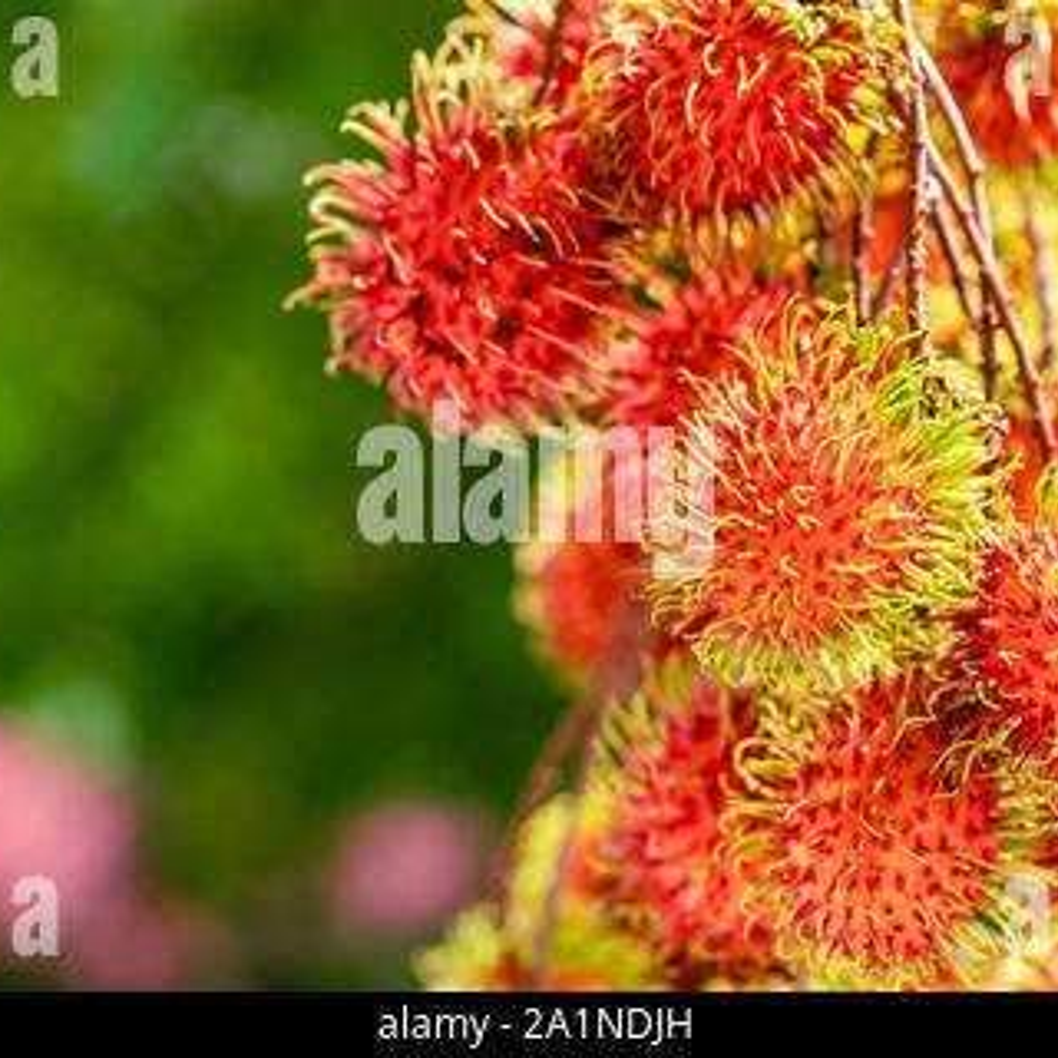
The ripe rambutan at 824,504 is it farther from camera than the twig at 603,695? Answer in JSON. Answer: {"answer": false}
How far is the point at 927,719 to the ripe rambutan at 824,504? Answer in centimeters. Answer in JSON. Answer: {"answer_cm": 3.7}
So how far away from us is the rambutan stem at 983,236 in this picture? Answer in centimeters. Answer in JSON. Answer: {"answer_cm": 39.5}
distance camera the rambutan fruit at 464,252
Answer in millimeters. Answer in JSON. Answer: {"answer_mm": 403}
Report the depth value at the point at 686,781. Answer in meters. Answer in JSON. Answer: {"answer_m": 0.428}
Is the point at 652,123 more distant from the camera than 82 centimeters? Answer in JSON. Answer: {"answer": false}
